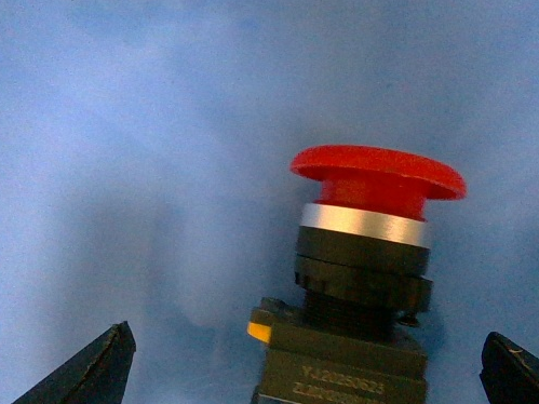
Which side of the frame should the arm head for if it wants to touch the blue tray at (78, 187): right or left?
left
To move the blue tray at (78, 187) farther from the middle of the picture, which way would it have to go, left or right?
left
